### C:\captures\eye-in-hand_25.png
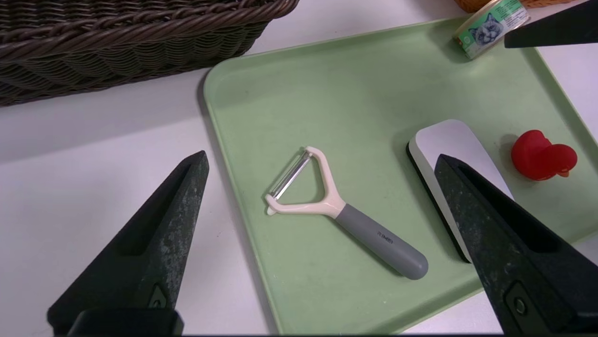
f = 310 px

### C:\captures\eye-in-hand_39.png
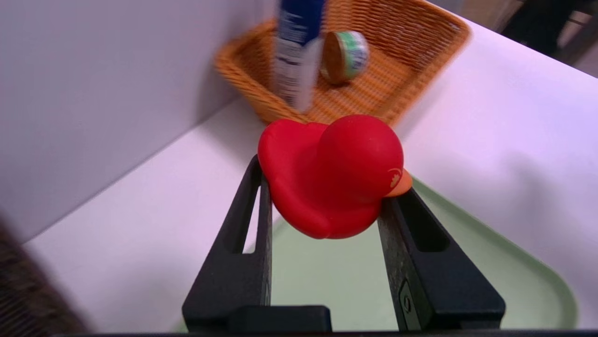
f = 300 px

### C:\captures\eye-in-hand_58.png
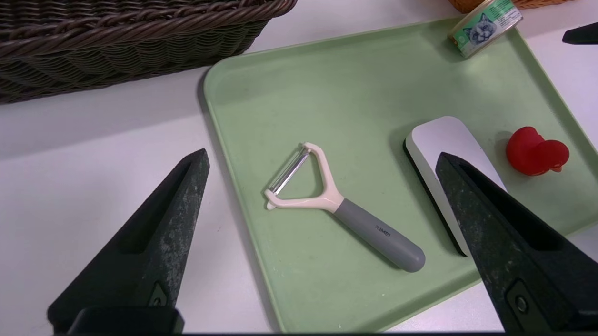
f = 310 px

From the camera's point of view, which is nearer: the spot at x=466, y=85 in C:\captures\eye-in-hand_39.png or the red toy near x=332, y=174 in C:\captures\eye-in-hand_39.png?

The red toy near x=332, y=174 in C:\captures\eye-in-hand_39.png

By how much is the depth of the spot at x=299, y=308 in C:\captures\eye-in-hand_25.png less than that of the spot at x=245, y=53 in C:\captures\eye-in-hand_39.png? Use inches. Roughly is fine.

4 inches

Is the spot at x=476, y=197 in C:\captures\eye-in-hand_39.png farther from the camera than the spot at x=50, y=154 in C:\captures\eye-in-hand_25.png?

Yes

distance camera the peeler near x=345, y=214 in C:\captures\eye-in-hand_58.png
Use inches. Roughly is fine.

10 inches

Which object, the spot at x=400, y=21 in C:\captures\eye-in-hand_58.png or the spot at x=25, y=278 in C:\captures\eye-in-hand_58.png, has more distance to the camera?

The spot at x=400, y=21 in C:\captures\eye-in-hand_58.png

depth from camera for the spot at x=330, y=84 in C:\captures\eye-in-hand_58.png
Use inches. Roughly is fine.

12 inches

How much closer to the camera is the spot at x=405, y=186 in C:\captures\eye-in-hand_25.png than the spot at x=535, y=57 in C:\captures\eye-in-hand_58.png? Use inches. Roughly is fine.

3 inches

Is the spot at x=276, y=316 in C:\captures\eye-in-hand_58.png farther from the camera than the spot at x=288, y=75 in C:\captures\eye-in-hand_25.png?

No

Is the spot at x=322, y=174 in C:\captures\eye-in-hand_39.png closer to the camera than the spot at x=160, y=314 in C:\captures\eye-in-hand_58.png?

No

